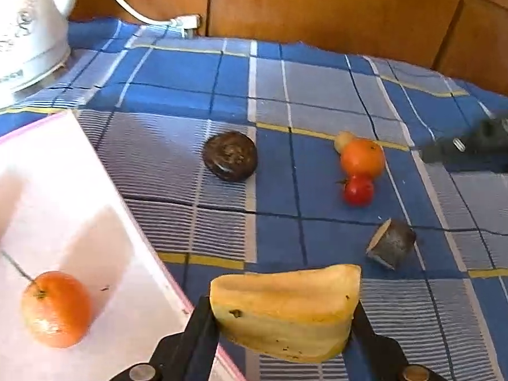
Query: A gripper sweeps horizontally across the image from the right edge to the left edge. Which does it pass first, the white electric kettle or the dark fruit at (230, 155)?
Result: the dark fruit
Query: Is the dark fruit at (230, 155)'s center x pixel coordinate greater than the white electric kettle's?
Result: yes
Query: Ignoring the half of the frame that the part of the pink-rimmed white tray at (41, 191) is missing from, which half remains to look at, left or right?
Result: left
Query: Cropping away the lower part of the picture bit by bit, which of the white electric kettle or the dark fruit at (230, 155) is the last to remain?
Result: the white electric kettle
